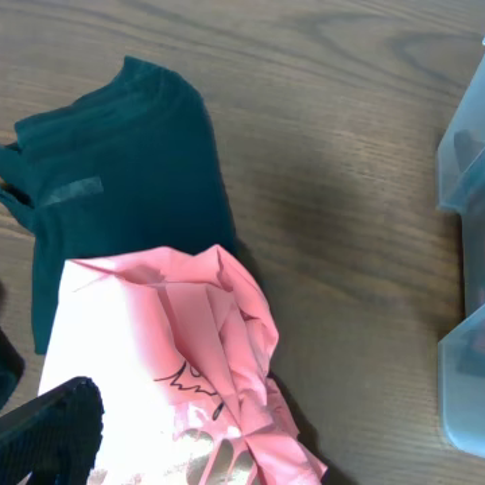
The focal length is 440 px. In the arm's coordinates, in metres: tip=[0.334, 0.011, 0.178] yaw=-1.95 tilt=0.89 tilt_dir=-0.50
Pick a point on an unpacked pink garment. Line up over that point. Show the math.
Unpacked pink garment: pixel (165, 330)
Going straight down, the gripper lands at: (256, 423)
Offset right in the image ≈ -0.048 m
Offset up in the image ≈ 0.040 m
Image right, in the arm's axes = (cos(yaw), sin(yaw)) = (cos(-1.95), sin(-1.95)) = (-0.370, -0.929)
Image up, in the arm's axes = (-sin(yaw), cos(yaw)) = (0.929, -0.370)
Move = offset right * image right + offset up * image up = -0.048 * (-0.370, -0.929) + 0.040 * (0.929, -0.370) = (0.055, 0.030) m
Goal = tip + move = (0.334, 0.011) + (0.055, 0.030) = (0.389, 0.041) m
Distance to move = sqrt(0.055^2 + 0.030^2) = 0.063 m
Lined up to begin with (within 0.02 m)? 0.063 >= 0.02, so no
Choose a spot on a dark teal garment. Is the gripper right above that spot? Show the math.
Dark teal garment: pixel (107, 167)
Going straight down, the gripper lands at: (256, 423)
Offset right in the image ≈ -0.104 m
Offset up in the image ≈ 0.152 m
Image right, in the arm's axes = (cos(yaw), sin(yaw)) = (cos(-1.95), sin(-1.95)) = (-0.370, -0.929)
Image up, in the arm's axes = (-sin(yaw), cos(yaw)) = (0.929, -0.370)
Move = offset right * image right + offset up * image up = -0.104 * (-0.370, -0.929) + 0.152 * (0.929, -0.370) = (0.180, 0.040) m
Goal = tip + move = (0.334, 0.011) + (0.180, 0.040) = (0.514, 0.051) m
Distance to move = sqrt(0.180^2 + 0.040^2) = 0.184 m
Lined up (within 0.02 m)? 0.184 >= 0.02, so no
